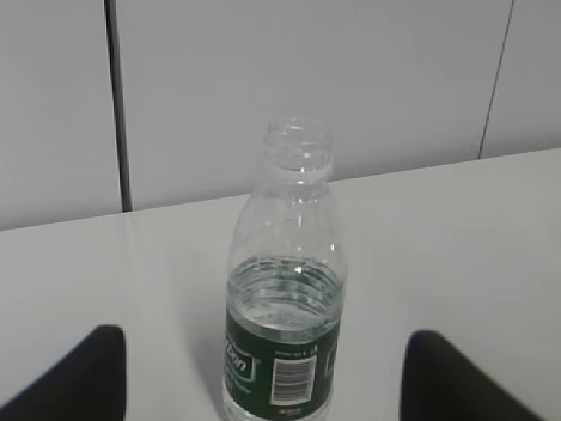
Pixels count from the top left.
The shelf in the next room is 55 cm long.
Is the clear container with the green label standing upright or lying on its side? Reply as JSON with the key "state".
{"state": "upright"}
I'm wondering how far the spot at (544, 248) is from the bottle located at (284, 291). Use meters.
~0.32 m
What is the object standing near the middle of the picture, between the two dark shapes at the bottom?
It is a clear plastic bottle with a green label.
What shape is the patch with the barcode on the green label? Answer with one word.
Rectangular
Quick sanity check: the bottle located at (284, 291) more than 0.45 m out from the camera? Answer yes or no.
no
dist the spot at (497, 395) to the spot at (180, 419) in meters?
~0.26 m
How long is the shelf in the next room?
The shelf in the next room is 55 cm long.
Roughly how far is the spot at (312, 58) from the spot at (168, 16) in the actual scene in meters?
~0.14 m
